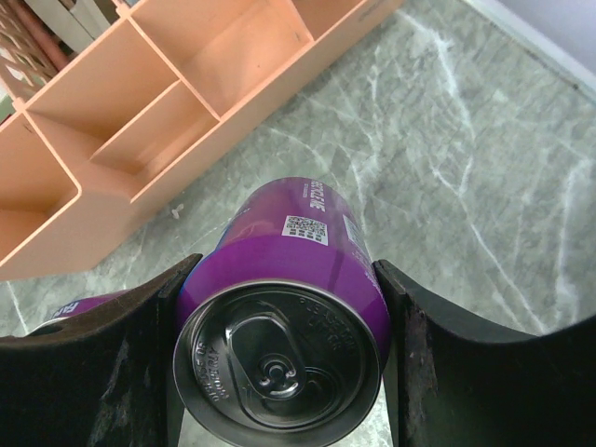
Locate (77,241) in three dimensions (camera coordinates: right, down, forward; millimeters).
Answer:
(-149, 14, 239)

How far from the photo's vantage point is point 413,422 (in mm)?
85

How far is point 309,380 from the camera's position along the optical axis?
96 mm

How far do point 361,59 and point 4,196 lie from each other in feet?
0.884

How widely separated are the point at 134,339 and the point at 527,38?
310 mm

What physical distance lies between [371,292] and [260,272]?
32 millimetres

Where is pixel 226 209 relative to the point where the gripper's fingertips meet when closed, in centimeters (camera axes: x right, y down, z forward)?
(-5.7, -2.5, 13.0)

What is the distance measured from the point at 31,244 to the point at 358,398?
20.2 cm

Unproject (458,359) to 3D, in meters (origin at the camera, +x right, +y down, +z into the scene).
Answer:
(0.025, 0.022, 0.058)

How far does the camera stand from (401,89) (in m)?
0.268

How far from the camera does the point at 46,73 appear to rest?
10.20 inches

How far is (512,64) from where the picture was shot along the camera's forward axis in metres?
0.260

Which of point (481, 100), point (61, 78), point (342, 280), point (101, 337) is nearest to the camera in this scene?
point (101, 337)

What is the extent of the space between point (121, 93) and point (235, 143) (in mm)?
83

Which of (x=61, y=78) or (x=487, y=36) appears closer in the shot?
(x=61, y=78)

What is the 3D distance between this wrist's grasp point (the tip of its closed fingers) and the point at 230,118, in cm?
13.4

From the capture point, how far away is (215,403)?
0.330 feet

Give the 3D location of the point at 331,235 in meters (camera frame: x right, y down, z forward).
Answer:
(0.009, 0.005, 0.118)

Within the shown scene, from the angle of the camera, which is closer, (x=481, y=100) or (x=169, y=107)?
(x=169, y=107)

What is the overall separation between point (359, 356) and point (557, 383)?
2.33 inches

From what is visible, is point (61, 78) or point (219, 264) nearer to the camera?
point (219, 264)

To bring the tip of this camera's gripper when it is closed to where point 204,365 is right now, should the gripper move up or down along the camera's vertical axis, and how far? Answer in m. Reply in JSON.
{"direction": "down", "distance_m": 0.022}

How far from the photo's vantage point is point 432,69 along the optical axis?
0.267 meters

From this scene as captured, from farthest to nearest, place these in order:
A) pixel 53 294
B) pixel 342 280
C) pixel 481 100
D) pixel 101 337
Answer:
pixel 53 294 > pixel 481 100 > pixel 342 280 > pixel 101 337

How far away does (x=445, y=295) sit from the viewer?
0.256 meters

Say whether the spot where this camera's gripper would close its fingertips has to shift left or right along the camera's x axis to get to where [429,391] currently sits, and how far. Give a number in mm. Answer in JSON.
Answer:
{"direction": "right", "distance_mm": 28}

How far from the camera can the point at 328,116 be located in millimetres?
274
